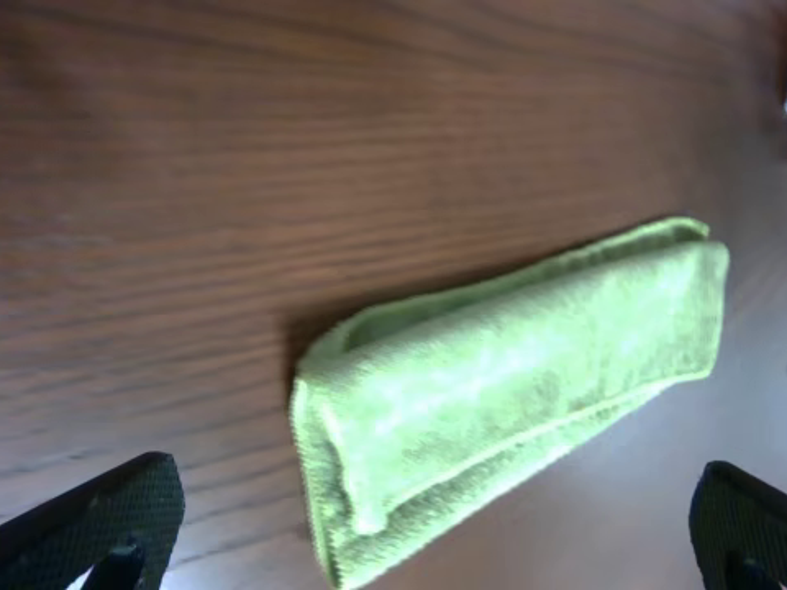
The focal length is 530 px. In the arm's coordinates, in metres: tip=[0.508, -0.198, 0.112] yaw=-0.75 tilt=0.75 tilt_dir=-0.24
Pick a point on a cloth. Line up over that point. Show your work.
Cloth: at (510, 385)
Going straight down, the gripper lands at: (216, 358)
Gap right in the picture ≈ 0.134 m
Gap up in the picture ≈ -0.030 m
Picture right, in the arm's axes = (cos(yaw), sin(yaw)) = (cos(-0.75), sin(-0.75)) = (0.732, -0.682)
Picture up, in the arm's axes = (-sin(yaw), cos(yaw)) = (0.682, 0.732)
Move = gap right × picture right + gap up × picture up = 0.134 × (0.732, -0.682) + (-0.030) × (0.682, 0.732) = (0.078, -0.113) m
New position = tip + move = (0.508, -0.198) + (0.078, -0.113) = (0.586, -0.311) m
Distance to move = √(0.078² + (-0.113)²) = 0.137 m
Lined up to begin with (within 0.02 m)? 0.137 ≥ 0.02, so no
